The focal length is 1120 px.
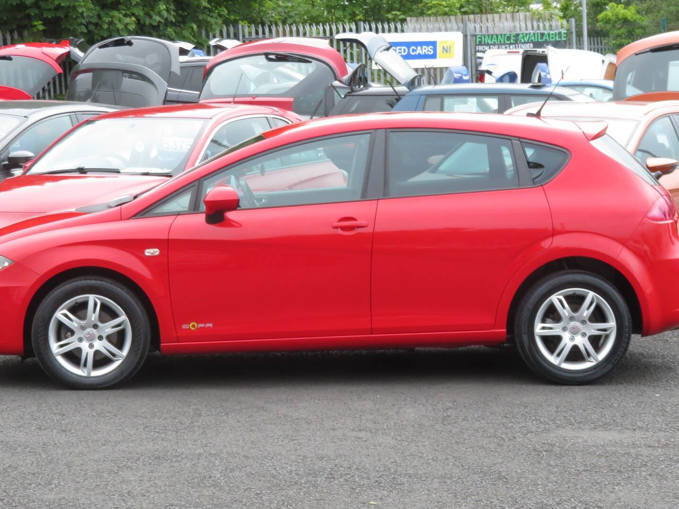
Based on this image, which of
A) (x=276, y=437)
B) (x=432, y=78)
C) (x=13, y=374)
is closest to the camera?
(x=276, y=437)

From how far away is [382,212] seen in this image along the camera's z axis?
6316 millimetres

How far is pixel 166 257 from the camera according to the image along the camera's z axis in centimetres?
626

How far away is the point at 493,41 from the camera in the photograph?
28723 mm

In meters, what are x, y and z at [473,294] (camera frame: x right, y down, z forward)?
(0.76, 0.23, 6.34)

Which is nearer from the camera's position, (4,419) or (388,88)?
(4,419)

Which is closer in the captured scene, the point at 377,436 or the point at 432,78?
the point at 377,436

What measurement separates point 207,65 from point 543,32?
14.5 metres

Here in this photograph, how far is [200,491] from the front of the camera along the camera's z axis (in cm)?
462

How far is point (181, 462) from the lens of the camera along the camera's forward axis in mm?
5008

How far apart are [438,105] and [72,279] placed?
7073 millimetres

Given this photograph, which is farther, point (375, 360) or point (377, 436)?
point (375, 360)

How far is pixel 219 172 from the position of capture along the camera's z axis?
643cm

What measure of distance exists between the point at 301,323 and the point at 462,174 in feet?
4.13

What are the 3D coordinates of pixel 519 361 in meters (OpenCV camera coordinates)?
(1.15, 0.69, 7.17)

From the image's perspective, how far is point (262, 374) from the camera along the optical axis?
682 cm

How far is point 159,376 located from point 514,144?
2530mm

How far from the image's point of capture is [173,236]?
627 cm

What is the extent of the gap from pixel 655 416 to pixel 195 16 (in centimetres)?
2270

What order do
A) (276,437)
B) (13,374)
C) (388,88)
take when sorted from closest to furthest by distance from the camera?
(276,437)
(13,374)
(388,88)

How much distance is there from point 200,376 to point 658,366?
9.29 feet

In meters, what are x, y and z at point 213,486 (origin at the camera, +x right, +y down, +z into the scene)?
(-0.53, 0.98, 4.69)

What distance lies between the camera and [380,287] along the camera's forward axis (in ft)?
20.6
